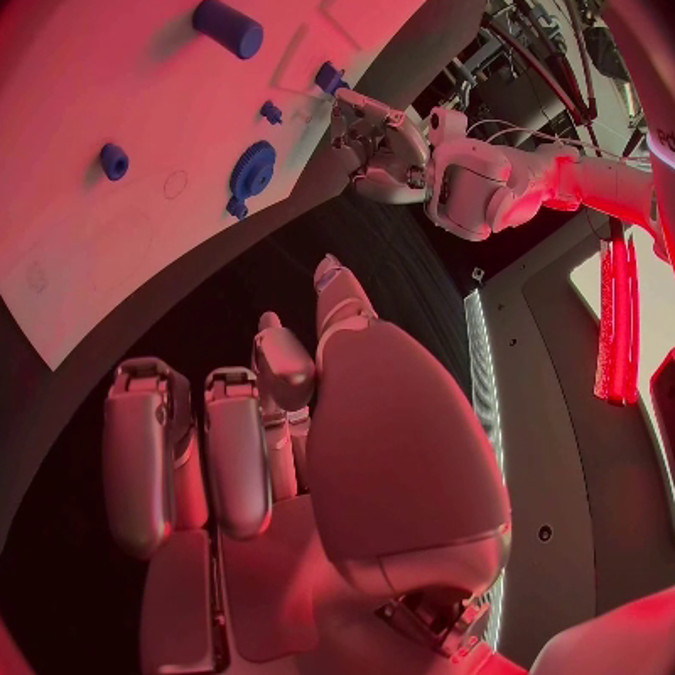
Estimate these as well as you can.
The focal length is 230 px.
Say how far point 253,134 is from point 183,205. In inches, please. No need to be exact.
3 inches

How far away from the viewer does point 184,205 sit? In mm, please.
172 millimeters

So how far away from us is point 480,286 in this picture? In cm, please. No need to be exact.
273 centimeters

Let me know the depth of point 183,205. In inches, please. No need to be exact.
7 inches

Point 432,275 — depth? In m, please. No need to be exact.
2.22 meters

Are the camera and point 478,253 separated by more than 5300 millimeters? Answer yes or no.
no

